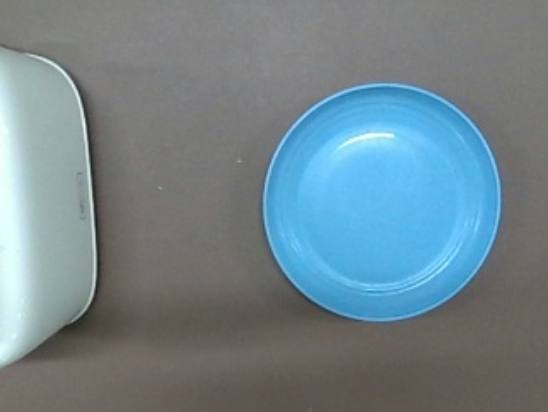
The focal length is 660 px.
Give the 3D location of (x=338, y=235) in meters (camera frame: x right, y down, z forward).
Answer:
(0.056, 0.026, 0.574)

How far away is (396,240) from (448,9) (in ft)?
0.64

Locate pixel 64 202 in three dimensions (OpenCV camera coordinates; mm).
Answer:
(-156, -2, 495)

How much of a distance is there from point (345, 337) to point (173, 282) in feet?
0.53

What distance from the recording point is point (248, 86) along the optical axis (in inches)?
22.44

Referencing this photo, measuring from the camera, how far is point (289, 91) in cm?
57.0

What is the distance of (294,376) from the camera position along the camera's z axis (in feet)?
1.94

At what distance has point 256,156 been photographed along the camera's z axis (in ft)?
1.89

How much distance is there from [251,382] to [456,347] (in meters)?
0.19

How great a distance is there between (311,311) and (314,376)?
2.39 inches

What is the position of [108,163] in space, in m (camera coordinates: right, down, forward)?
(-0.143, -0.036, 0.577)

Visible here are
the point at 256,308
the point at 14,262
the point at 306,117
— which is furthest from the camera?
the point at 256,308

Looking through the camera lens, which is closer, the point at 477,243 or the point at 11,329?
the point at 11,329

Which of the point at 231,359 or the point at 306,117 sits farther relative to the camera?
the point at 231,359

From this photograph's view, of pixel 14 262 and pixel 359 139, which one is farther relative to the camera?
pixel 359 139

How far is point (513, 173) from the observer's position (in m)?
0.57

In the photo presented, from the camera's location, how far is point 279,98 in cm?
57.1

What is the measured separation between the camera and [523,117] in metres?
0.57

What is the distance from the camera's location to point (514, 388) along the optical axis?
59.0 cm

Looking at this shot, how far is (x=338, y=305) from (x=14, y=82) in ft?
1.01

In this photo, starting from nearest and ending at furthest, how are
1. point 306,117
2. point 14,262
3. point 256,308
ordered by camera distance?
point 14,262, point 306,117, point 256,308

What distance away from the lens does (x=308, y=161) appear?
1.859 feet

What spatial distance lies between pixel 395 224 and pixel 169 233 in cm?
19.6
